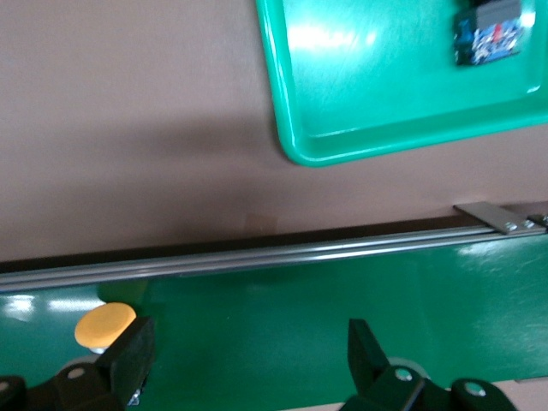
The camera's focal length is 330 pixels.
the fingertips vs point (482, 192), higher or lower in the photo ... lower
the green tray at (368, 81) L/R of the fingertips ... right
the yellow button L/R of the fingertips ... left
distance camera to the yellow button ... 9 in
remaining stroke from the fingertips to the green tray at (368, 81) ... 5 in
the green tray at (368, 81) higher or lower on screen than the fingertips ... higher
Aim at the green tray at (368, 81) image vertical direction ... up
